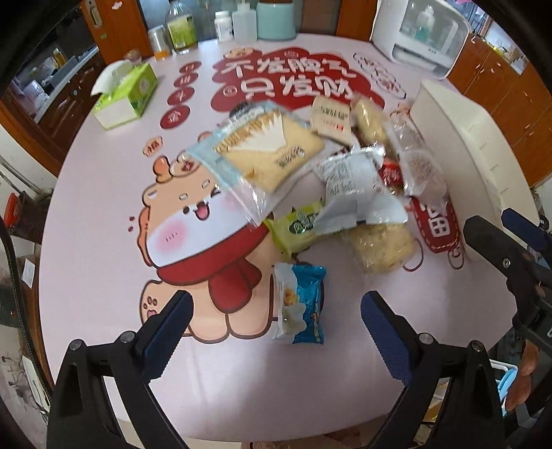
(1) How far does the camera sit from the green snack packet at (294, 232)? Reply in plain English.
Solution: The camera is 8.4 inches from the green snack packet at (294, 232).
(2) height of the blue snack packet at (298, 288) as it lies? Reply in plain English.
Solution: It stands 0.9 inches high.
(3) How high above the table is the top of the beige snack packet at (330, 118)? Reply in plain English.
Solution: Its top is 1.5 inches up.
